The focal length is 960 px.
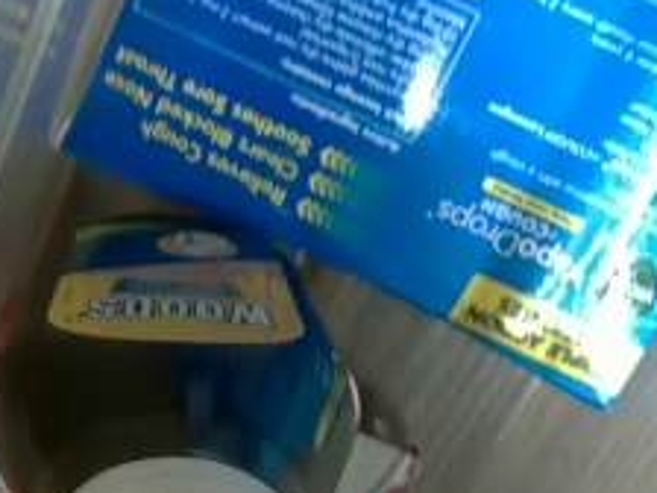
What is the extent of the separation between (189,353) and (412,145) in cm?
6.3

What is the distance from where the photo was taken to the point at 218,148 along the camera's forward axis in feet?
0.53

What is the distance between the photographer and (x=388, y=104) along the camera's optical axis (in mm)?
159

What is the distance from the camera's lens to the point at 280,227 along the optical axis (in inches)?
6.46

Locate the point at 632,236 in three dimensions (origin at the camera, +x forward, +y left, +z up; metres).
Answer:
(0.167, -0.049, 0.002)

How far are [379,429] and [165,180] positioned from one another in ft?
0.28

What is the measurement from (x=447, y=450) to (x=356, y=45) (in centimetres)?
10.7

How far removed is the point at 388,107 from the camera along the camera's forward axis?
0.524 feet

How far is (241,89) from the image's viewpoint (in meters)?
0.16

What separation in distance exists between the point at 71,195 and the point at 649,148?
11.3cm

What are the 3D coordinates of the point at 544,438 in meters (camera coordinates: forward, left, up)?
(0.226, -0.047, -0.043)

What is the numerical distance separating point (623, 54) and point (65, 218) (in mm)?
116

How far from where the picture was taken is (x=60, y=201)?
0.667 ft

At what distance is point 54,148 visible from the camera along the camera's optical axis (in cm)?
20.1

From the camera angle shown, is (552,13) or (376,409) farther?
(376,409)

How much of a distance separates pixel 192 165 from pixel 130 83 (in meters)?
0.02

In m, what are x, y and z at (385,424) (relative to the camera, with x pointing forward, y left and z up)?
(0.220, -0.012, -0.040)

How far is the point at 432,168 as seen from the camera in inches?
6.40

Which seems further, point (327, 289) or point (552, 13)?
point (327, 289)

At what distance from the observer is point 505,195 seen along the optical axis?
164 millimetres
